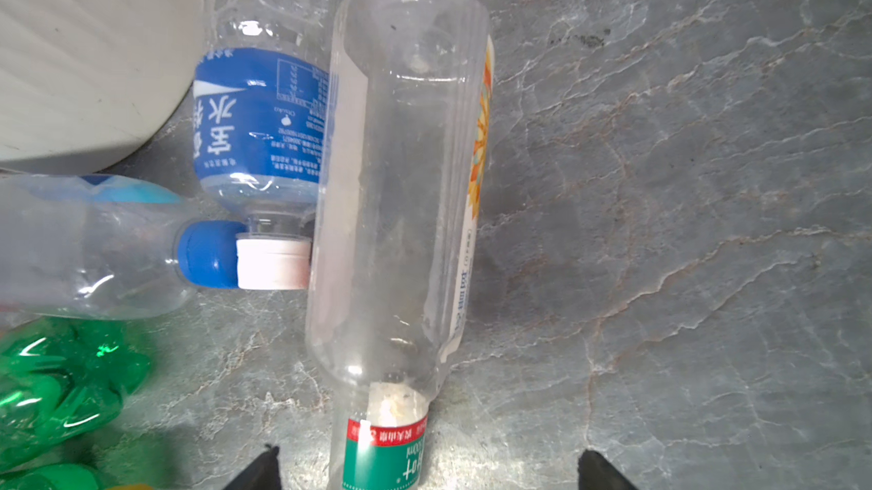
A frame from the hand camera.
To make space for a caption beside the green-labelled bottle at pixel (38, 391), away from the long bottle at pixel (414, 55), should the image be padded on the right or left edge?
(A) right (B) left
B

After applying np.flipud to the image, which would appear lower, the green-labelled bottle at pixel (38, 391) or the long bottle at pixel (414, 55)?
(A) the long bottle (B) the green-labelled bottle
A

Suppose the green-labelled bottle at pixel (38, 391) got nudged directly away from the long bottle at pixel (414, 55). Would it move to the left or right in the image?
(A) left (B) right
A

